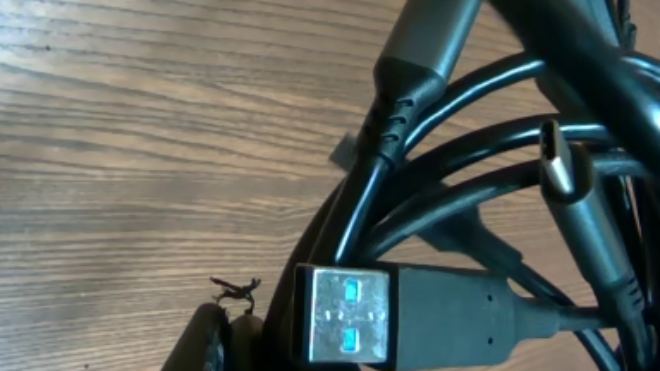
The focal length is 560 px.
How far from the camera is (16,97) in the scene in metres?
0.24

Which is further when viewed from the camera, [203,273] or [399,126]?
[203,273]

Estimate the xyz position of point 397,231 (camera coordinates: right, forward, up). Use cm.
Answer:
(1.2, 10.2, -0.8)

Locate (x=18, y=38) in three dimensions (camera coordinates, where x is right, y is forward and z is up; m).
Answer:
(-0.143, 0.238, 0.067)

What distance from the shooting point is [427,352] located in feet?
0.31

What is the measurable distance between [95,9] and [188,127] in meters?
0.08

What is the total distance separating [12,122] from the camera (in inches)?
9.57

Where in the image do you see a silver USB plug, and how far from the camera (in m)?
(351,316), 0.085 m

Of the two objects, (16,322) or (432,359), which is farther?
(16,322)

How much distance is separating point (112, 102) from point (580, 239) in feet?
0.76

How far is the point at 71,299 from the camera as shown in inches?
10.85

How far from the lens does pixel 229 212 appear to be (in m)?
0.34

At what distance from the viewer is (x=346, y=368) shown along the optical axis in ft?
0.24

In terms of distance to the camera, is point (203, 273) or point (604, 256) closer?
point (604, 256)

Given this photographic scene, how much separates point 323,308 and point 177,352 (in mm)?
21

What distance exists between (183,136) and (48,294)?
106 millimetres

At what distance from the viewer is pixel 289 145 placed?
36.1cm

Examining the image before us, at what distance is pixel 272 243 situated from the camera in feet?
1.19
